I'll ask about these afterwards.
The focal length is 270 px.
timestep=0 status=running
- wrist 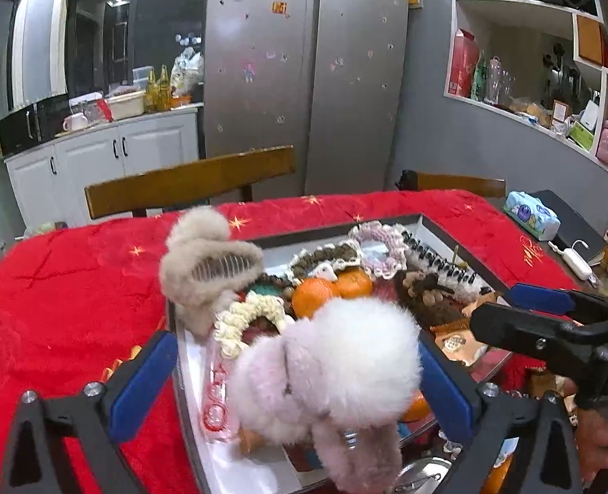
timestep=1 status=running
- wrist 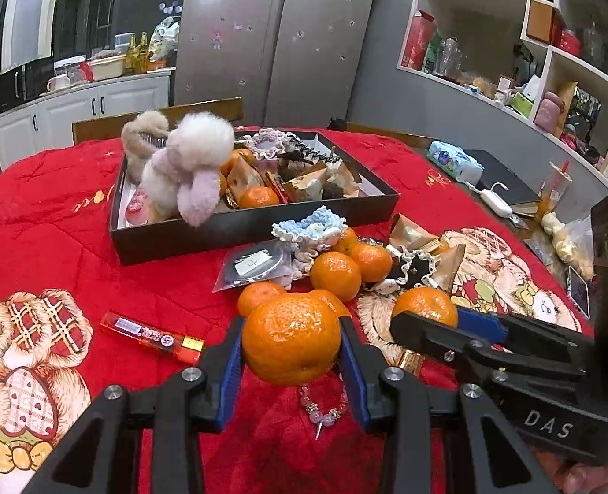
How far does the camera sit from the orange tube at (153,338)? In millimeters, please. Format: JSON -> {"value_mm": 150}
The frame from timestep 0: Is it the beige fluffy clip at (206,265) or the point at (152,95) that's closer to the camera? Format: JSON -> {"value": "beige fluffy clip at (206,265)"}
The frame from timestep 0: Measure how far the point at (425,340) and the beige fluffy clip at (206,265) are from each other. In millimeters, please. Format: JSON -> {"value_mm": 148}
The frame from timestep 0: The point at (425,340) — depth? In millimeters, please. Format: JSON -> {"value_mm": 96}
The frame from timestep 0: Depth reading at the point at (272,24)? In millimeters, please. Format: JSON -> {"value_mm": 756}
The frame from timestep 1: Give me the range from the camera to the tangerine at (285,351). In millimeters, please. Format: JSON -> {"value_mm": 91}
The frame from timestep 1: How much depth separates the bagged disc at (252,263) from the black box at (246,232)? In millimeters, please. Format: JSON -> {"value_mm": 33}
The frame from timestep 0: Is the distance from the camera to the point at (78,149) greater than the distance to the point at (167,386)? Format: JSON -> {"value": true}
